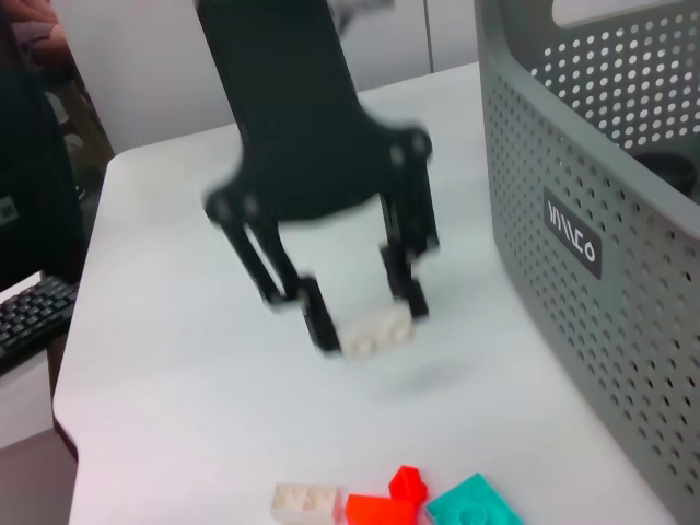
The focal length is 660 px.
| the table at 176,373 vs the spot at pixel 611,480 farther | table at 176,373 |
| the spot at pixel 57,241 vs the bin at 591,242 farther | spot at pixel 57,241 |
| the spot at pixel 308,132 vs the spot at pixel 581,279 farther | spot at pixel 581,279 |
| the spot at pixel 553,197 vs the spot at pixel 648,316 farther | spot at pixel 553,197 |
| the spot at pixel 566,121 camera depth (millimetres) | 271 |
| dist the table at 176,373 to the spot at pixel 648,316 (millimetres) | 282 |
